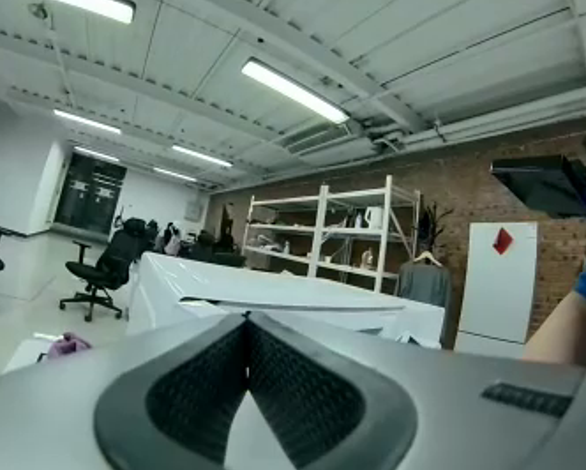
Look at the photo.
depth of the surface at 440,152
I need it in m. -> 2.953
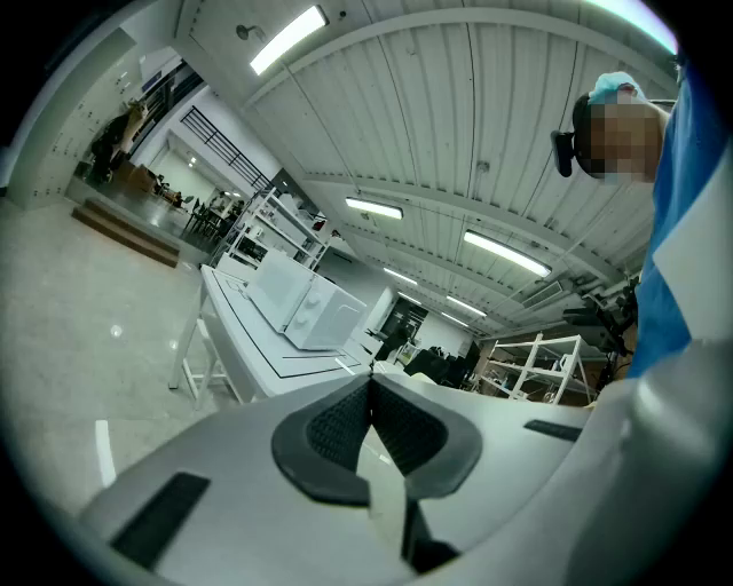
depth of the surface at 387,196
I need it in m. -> 2.708
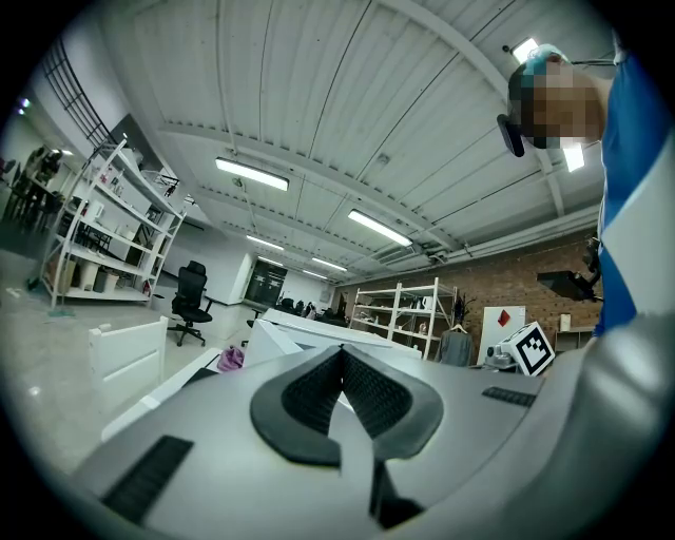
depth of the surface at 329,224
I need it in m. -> 3.405
